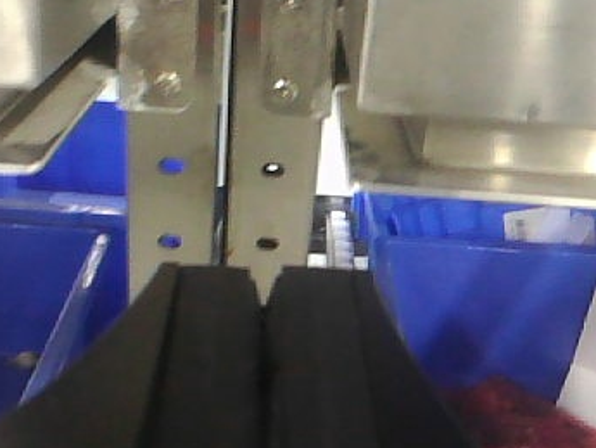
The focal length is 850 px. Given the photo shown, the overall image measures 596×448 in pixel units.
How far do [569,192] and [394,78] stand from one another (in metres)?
0.081

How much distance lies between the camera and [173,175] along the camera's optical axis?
1.497 feet

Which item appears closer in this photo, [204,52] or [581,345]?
[204,52]

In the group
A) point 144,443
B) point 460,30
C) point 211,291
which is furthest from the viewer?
point 460,30

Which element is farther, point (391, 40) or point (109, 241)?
point (109, 241)

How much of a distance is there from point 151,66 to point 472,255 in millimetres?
593

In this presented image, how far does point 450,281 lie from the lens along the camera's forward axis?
0.944 m

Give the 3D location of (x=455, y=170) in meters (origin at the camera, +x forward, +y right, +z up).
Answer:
(0.320, 0.058, 0.020)

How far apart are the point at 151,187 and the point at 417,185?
0.640ft

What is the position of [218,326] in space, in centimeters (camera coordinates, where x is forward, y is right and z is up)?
(10.5, -1.0, -1.2)

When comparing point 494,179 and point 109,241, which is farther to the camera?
point 109,241

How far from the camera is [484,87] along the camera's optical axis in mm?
284

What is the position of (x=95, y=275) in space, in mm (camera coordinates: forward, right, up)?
(847, -201, -52)

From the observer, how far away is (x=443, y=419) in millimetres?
88

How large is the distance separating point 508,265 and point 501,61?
0.685 meters

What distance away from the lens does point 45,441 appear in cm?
7.5

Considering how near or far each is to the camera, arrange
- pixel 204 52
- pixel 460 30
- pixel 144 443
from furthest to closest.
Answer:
pixel 204 52
pixel 460 30
pixel 144 443

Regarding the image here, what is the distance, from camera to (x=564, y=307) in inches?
37.49

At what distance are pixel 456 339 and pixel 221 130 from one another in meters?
0.577

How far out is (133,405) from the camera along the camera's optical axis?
0.083 meters

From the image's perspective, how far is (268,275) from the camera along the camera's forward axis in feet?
1.689

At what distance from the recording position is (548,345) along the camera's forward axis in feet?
3.182

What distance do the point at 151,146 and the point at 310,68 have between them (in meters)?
0.095
